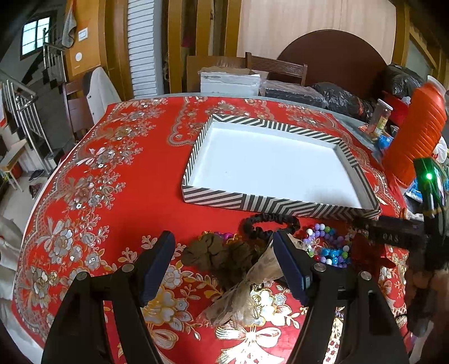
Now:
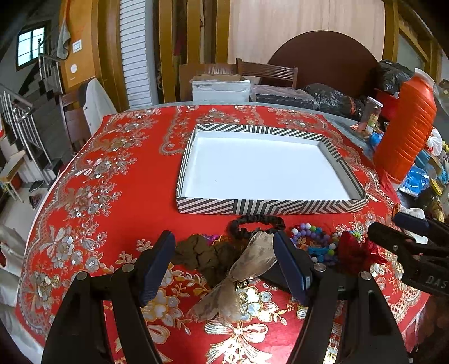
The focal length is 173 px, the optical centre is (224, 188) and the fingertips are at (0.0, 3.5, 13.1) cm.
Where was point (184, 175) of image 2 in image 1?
[194, 166]
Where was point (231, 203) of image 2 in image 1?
[240, 198]
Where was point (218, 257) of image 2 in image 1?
[233, 257]
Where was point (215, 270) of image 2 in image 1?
[229, 271]
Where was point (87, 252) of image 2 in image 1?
[87, 248]
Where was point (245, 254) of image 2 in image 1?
[265, 257]
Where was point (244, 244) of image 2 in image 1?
[258, 243]
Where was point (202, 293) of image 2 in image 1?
[213, 295]
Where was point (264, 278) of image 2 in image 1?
[280, 280]
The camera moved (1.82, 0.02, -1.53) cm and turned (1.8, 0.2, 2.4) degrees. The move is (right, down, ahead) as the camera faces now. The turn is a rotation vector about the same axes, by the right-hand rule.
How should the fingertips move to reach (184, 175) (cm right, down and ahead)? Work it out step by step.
In image 1: (194, 166)
Lens distortion: small
Corrected for the turn = (194, 166) rotated by (-1.8, -0.2, -2.4) degrees = (193, 173)
Parallax in x = 193 - 184 = 9 px, too small to triangulate
Depth: about 27.2 cm
Right of the camera: about -6.5 cm
Down from the camera: about -2.0 cm
Offset = (right, down, depth) - fingertips = (-6.5, -2.0, 27.2) - (0.0, 3.5, 13.1) = (-6.5, -5.5, 14.1) cm
Would closing now pinch that exact spot? no
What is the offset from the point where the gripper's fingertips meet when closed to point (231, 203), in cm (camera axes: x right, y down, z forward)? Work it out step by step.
In image 1: (240, 198)
Lens distortion: small
Corrected for the turn = (240, 198) rotated by (-1.8, -0.2, -2.4) degrees = (240, 203)
Parallax in x = 240 - 231 = 9 px, too small to triangulate
Depth: about 22.6 cm
Right of the camera = (x - centre x) * depth / focal length = (231 - 224) * 22.6 / 173 = 0.9 cm
Down from the camera = (y - centre y) * depth / focal length = (203 - 188) * 22.6 / 173 = 2.0 cm
Offset = (right, down, depth) - fingertips = (0.9, 2.0, 22.6) - (0.0, 3.5, 13.1) = (0.9, -1.5, 9.5) cm
Would closing now pinch that exact spot? no
